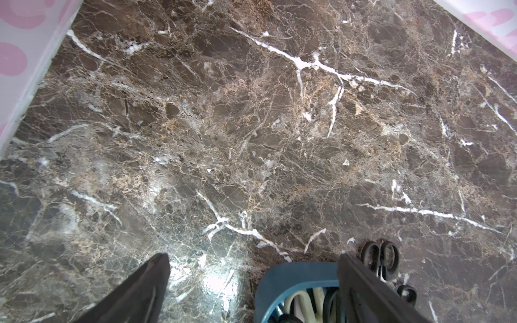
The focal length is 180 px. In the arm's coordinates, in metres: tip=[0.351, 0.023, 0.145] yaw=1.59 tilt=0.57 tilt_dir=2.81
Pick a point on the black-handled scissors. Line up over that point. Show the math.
Black-handled scissors: at (383, 267)
Where the gripper would land: (229, 211)
Error right in the image ≈ 0.217 m
Error up in the image ≈ -0.080 m
Image right, in the arm's axes = (cos(yaw), sin(yaw)) = (cos(1.59), sin(1.59)) = (-0.019, 1.000)
Image up, in the arm's axes = (-sin(yaw), cos(yaw)) = (-1.000, -0.019)
Move = error right × image right + error up × image up = 0.217 × (-0.019, 1.000) + (-0.080) × (-1.000, -0.019) = (0.076, 0.219) m
Target = tip + move = (0.351, 0.023) + (0.076, 0.219) = (0.427, 0.242) m
Distance to move = √(0.076² + 0.219²) = 0.232 m
Lined up before moving (within 0.02 m)? 0.232 ≥ 0.02, so no
